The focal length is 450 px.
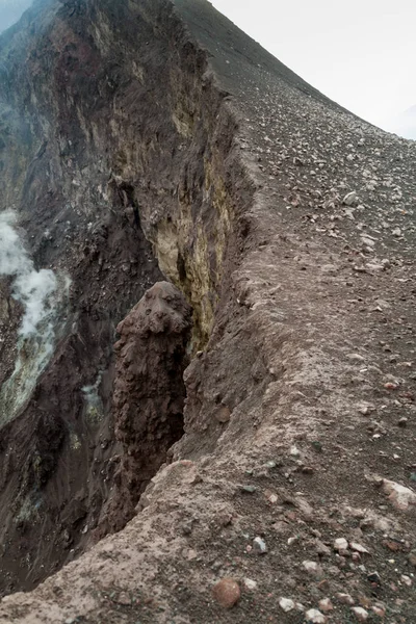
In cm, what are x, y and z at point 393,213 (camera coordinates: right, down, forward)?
(346, -183, 848)

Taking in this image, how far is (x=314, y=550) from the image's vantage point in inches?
106

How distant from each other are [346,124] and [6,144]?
30332 mm

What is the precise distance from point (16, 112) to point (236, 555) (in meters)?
38.8

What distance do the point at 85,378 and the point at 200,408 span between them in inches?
644

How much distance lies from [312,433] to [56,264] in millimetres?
24936

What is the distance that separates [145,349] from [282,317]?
5.72 meters

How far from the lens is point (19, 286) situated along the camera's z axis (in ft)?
87.1

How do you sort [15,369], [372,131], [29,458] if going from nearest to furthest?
[372,131] < [29,458] < [15,369]

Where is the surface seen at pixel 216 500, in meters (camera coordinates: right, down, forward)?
(0.06, 1.26, 3.04)

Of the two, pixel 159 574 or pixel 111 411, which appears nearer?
pixel 159 574

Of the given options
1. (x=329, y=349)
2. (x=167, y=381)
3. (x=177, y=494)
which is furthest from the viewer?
(x=167, y=381)

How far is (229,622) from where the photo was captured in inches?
92.0

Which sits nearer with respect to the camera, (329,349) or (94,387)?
(329,349)

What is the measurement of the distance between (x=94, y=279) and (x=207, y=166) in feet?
39.3

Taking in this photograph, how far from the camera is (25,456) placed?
20141 mm

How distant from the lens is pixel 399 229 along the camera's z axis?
7910 mm

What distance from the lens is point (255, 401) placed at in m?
4.62

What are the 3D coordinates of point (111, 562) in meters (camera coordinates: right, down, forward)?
(-0.56, 1.47, 2.67)

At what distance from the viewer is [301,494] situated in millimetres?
3061

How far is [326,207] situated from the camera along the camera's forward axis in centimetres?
865

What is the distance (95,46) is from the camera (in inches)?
941

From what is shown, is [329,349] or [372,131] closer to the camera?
[329,349]
